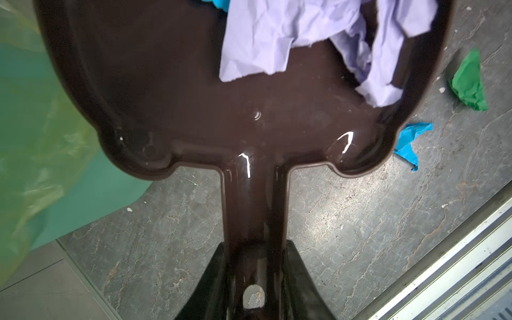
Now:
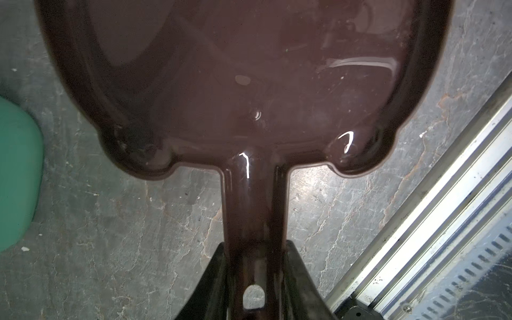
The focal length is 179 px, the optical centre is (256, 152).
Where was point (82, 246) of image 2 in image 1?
[169, 219]
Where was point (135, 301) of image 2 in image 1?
[191, 277]
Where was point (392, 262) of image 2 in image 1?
[410, 307]
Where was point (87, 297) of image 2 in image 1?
[156, 262]
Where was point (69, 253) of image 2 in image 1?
[158, 222]
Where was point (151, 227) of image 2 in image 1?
hidden
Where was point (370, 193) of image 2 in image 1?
[398, 240]
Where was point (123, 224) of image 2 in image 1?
[206, 211]
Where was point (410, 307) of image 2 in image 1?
out of view
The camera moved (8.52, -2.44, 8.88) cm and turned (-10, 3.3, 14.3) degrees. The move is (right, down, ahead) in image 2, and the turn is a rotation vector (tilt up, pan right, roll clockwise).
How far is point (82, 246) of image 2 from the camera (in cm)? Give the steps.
Match in image 1: (169, 219)
Lens distortion: small
With the camera's turn undone = (169, 219) rotated by (10, -3.3, -14.3) degrees = (177, 206)
Shift in x = 177 - 82 = 95 px
Pixels from centre = 177 - 256 = -79 px
Depth = (focal length * move right - pixels from centre * move ahead) / shift = (179 * 8.52 - (-79) * 8.88) / 95 = (1525.08 - (-701.52)) / 95 = 2226.6 / 95 = 23.4 cm
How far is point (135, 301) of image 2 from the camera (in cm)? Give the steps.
Match in image 1: (191, 277)
Lens distortion: small, but non-square pixels can throw off triangulation
Estimated depth ≈ 25.2 cm
